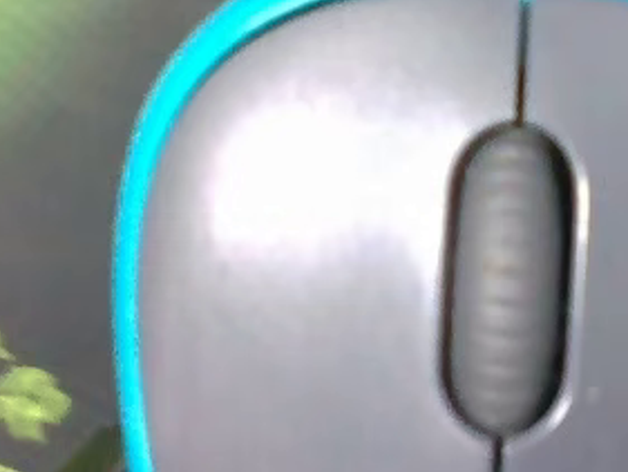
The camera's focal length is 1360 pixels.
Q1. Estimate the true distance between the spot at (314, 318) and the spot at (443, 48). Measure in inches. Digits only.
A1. 0.9

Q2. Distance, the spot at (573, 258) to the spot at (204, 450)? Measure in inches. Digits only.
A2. 1.2

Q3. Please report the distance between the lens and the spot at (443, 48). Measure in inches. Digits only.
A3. 4.0

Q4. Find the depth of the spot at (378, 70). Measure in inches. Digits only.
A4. 4.0

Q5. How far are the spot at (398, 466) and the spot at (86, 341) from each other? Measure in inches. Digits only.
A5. 6.8

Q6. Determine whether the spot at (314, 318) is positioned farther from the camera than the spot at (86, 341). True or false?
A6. false

